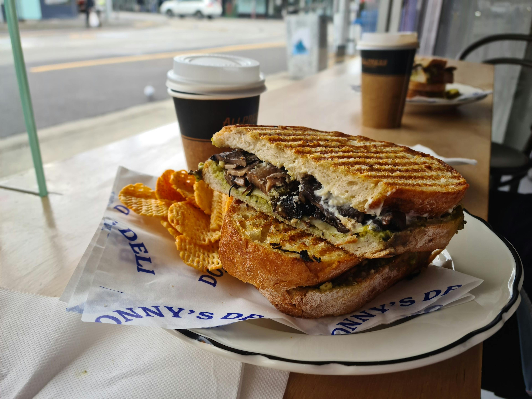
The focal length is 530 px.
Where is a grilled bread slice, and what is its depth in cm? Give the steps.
Position in the image: (351, 241)
Edge pixels: (205, 179), (445, 245)
Apparent size = √((445 - 205)² + (245 - 179)²) = 249 px
Physical size ≈ 15.5 cm
Distance from the camera = focal length · physical size / apparent size = 530 · 15.5 / 249 = 33.0 cm
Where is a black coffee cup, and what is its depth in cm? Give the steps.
Position in the image: (212, 99)
Edge pixels: (186, 164), (234, 56)
Apparent size = √((234 - 186)² + (164 - 56)²) = 118 px
Physical size ≈ 9.7 cm
Distance from the camera = focal length · physical size / apparent size = 530 · 9.7 / 118 = 43.6 cm
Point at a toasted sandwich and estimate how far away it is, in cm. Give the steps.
Position in the image: (342, 186)
Edge pixels: (212, 157), (461, 216)
Apparent size = √((461 - 212)² + (216 - 157)²) = 256 px
Physical size ≈ 16.9 cm
Distance from the camera = focal length · physical size / apparent size = 530 · 16.9 / 256 = 35.0 cm
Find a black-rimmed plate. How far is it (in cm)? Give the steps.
Position in the image: (391, 338)
Edge pixels: (171, 332), (522, 282)
Apparent size = √((522 - 171)² + (332 - 282)²) = 355 px
Physical size ≈ 18.8 cm
Distance from the camera = focal length · physical size / apparent size = 530 · 18.8 / 355 = 28.1 cm
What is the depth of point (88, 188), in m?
0.480
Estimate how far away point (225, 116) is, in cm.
44.0
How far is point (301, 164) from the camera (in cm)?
35.4
